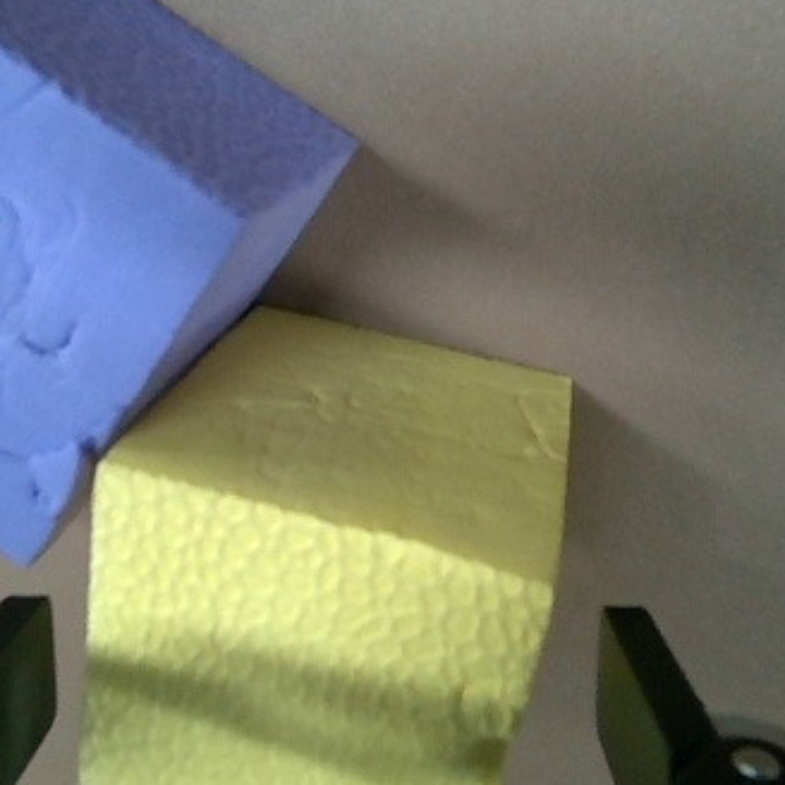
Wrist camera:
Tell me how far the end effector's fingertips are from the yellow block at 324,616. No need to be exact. The gap is 5 centimeters.
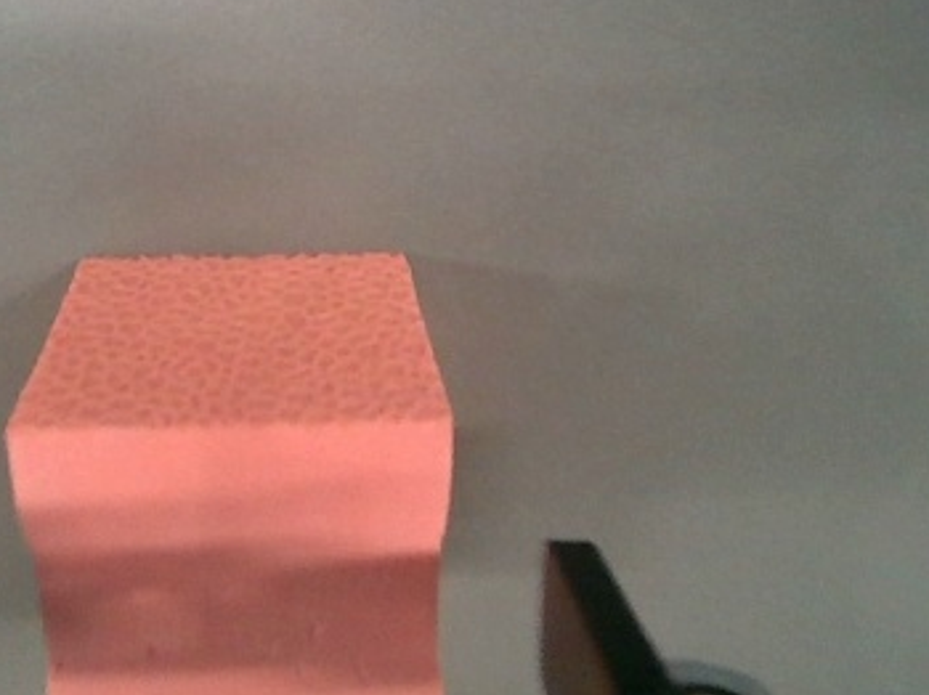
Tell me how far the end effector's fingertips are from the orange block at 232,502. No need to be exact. The gap is 4 centimeters.
